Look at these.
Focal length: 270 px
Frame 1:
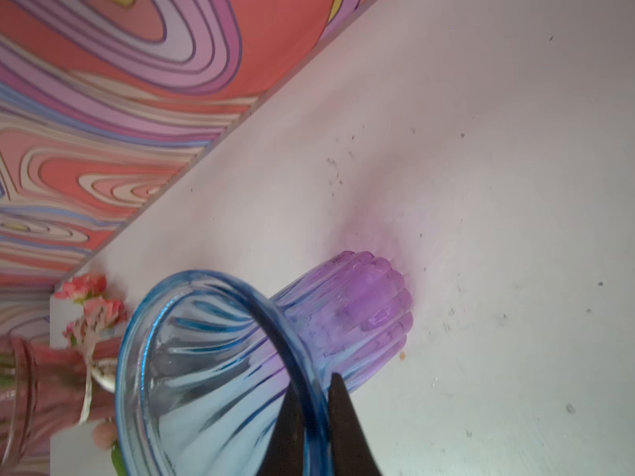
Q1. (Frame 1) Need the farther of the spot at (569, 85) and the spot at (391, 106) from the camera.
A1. The spot at (391, 106).

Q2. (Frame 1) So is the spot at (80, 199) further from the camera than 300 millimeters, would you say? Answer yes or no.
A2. Yes.

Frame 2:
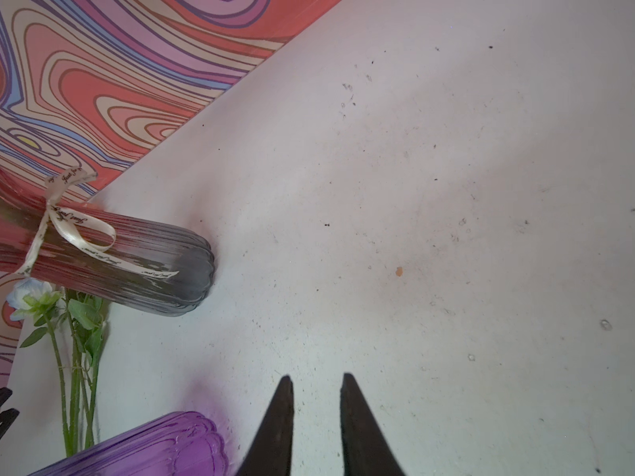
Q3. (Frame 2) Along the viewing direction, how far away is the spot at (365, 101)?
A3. ~308 millimeters.

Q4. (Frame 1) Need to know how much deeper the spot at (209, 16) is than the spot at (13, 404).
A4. ~151 millimeters.

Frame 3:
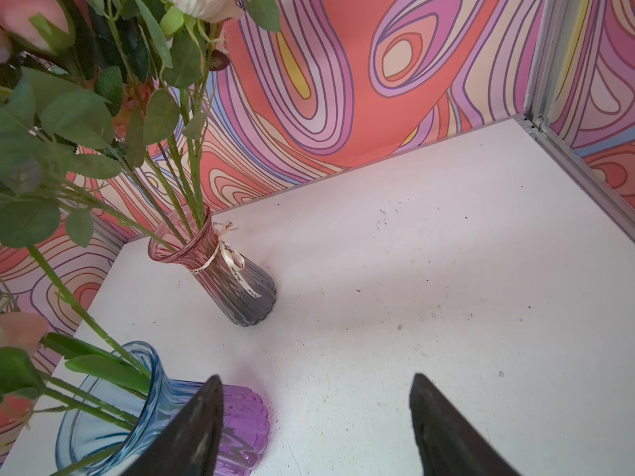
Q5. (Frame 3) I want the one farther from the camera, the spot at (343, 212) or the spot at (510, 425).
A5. The spot at (343, 212).

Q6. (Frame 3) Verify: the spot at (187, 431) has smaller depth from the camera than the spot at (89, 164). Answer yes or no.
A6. Yes.

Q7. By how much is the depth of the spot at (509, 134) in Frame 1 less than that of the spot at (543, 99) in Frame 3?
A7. 294 millimeters.

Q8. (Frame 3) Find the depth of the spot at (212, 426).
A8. ~83 millimeters.

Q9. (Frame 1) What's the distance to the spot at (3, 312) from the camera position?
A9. ~632 millimeters.

